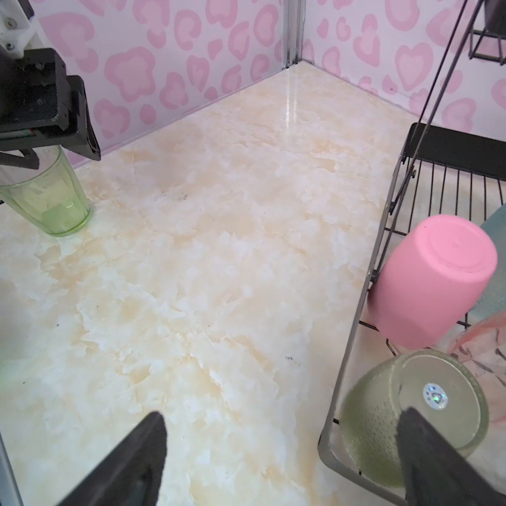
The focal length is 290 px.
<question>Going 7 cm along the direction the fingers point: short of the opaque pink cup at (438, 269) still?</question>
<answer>yes</answer>
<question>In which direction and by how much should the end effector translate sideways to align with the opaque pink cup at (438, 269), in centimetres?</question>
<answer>That's 11.2 cm right.</answer>
